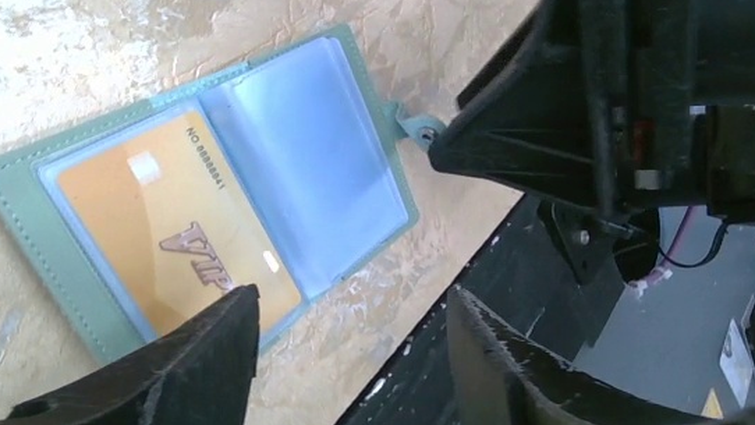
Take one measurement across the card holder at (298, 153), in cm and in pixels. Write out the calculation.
Actual size ≈ 15.7 cm
Edge pixels: (46, 284), (395, 150)
Size in pixels = √((395 - 46)² + (284 - 150)²) = 374 px
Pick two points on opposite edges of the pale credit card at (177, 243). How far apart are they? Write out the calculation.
Actual size ≈ 5.3 cm
Edge pixels: (117, 276), (249, 204)
Size in pixels = √((249 - 117)² + (276 - 204)²) = 150 px
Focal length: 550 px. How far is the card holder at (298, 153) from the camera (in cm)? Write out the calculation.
Depth = focal length · actual size / size in pixels = 550 · 15.7 / 374 = 23.1 cm
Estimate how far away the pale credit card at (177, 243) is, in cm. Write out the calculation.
Depth = focal length · actual size / size in pixels = 550 · 5.3 / 150 = 19.4 cm
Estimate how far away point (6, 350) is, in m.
0.166
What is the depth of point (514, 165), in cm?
22.0
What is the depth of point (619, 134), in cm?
17.9
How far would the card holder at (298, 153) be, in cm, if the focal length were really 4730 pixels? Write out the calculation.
Depth = focal length · actual size / size in pixels = 4730 · 15.7 / 374 = 198.6 cm
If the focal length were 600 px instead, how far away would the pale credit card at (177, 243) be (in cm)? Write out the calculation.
Depth = focal length · actual size / size in pixels = 600 · 5.3 / 150 = 21.2 cm
